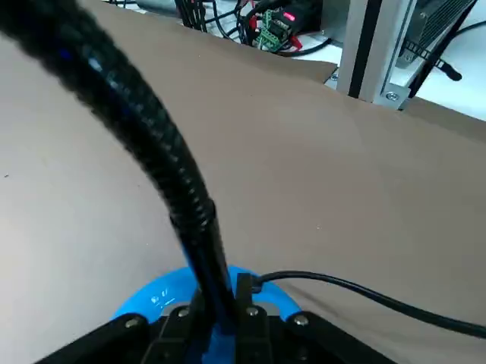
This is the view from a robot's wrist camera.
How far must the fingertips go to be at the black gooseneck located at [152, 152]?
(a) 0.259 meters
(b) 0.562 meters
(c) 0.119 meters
c
